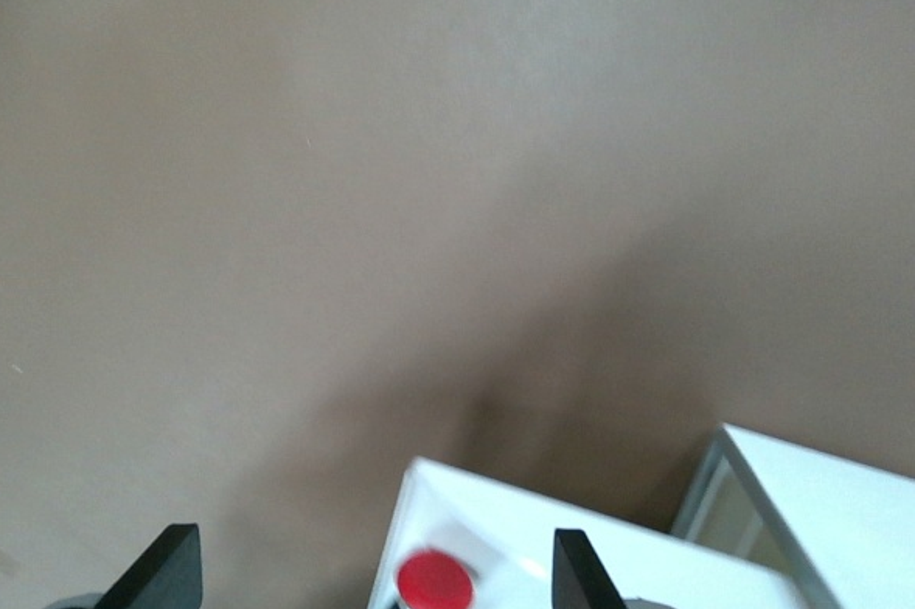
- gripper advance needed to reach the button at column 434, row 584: 10 cm
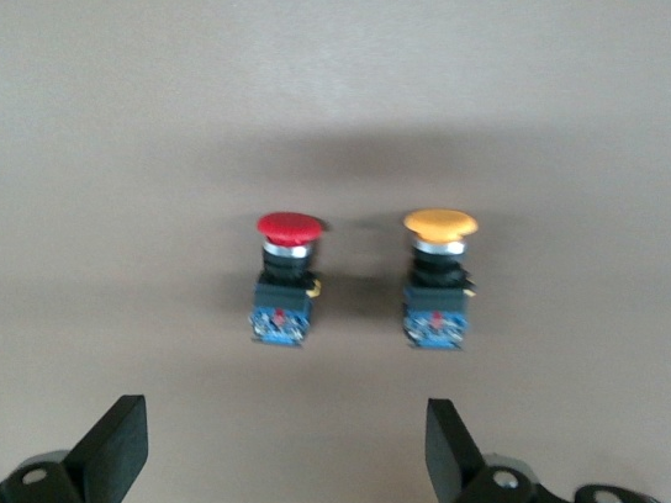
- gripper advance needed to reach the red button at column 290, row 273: 13 cm
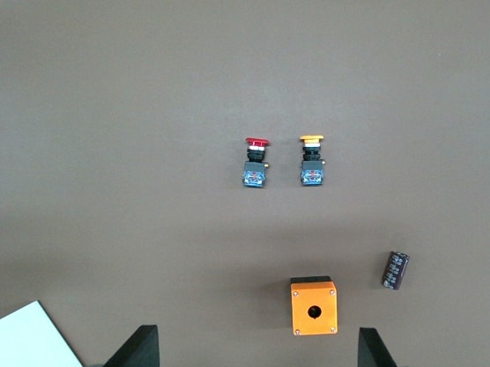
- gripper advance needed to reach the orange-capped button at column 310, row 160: 40 cm
